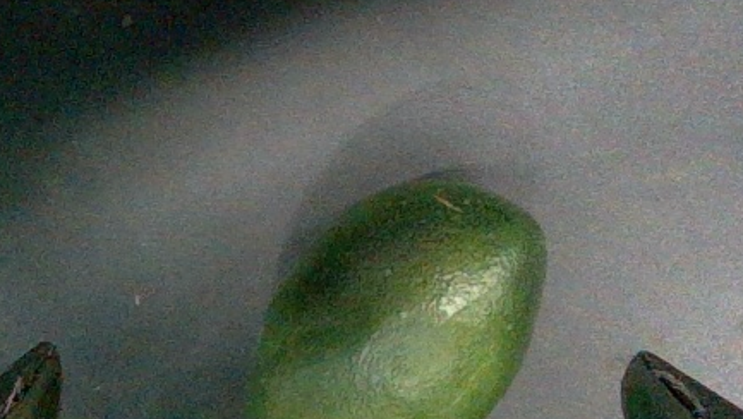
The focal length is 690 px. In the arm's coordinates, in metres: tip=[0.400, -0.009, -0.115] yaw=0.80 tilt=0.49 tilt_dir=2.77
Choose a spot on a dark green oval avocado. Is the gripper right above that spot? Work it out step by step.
Dark green oval avocado: pixel (397, 340)
Going straight down, the gripper lands at: (360, 320)
Offset right in the picture ≈ 0.008 m
Offset up in the picture ≈ -0.004 m
Picture right, in the arm's axes = (cos(yaw), sin(yaw)) = (cos(0.80), sin(0.80)) = (0.697, 0.717)
Picture up, in the arm's axes = (-sin(yaw), cos(yaw)) = (-0.717, 0.697)
Move = offset right × picture right + offset up × picture up = 0.008 × (0.697, 0.717) + (-0.004) × (-0.717, 0.697) = (0.008, 0.003) m
New position = tip + move = (0.400, -0.009) + (0.008, 0.003) = (0.408, -0.006) m
Distance to move = √(0.008² + 0.003²) = 0.009 m
Lined up (within 0.02 m)? 0.009 < 0.02, so yes
